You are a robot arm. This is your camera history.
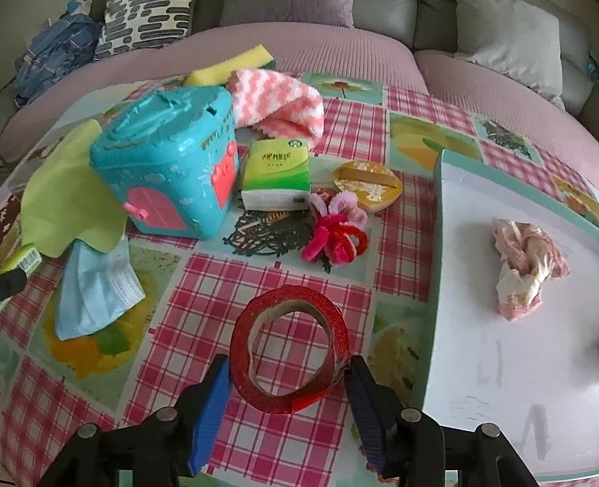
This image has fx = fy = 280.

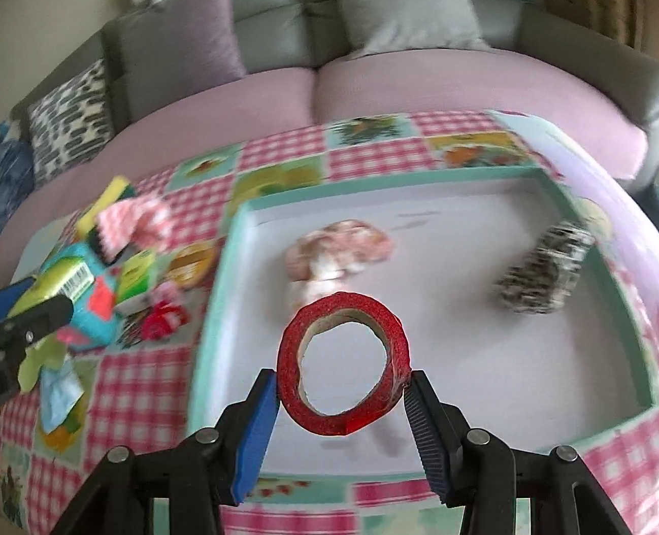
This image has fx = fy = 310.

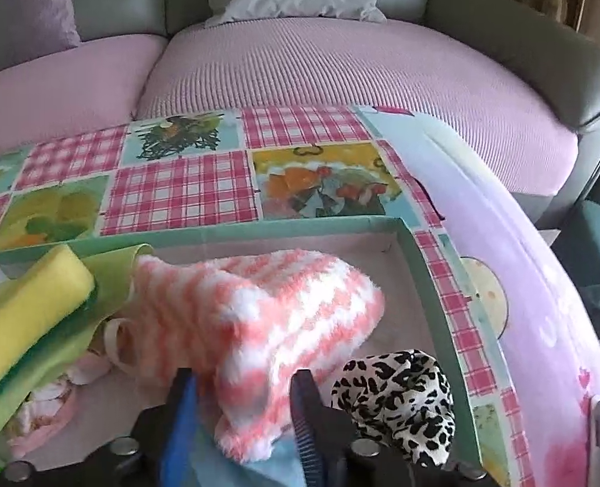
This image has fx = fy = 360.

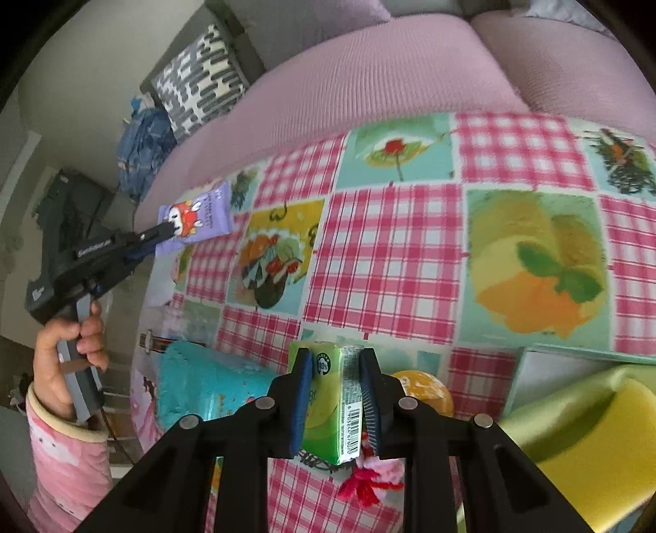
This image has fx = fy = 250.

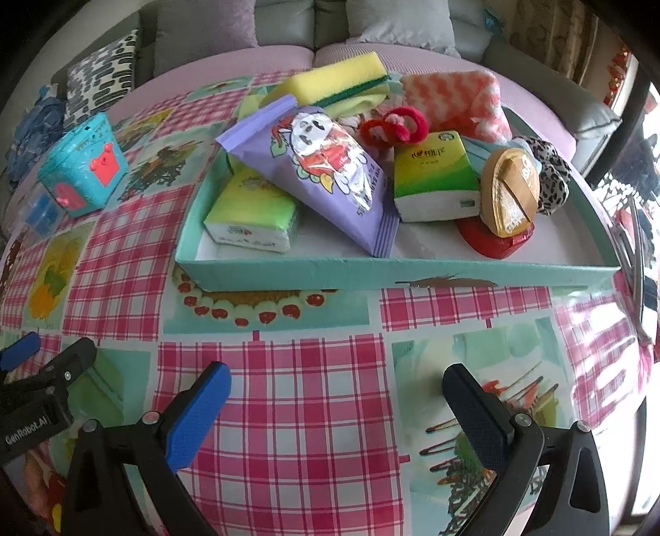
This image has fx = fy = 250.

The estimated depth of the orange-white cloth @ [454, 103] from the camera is fourteen centimetres.
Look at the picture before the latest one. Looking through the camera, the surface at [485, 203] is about fifteen centimetres away.
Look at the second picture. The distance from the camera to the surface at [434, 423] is eight centimetres.
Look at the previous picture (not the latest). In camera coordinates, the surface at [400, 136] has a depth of twenty-one centimetres.
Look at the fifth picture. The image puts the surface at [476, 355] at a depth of eleven centimetres.
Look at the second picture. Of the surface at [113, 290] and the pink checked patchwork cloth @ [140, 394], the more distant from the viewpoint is the surface at [113, 290].
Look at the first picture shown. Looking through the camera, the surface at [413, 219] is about twenty centimetres away.
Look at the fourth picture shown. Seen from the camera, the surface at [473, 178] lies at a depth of sixteen centimetres.
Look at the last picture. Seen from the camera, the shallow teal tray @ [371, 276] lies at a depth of eleven centimetres.
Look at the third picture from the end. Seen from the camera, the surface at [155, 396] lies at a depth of fifteen centimetres.
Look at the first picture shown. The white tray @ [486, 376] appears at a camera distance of thirteen centimetres.
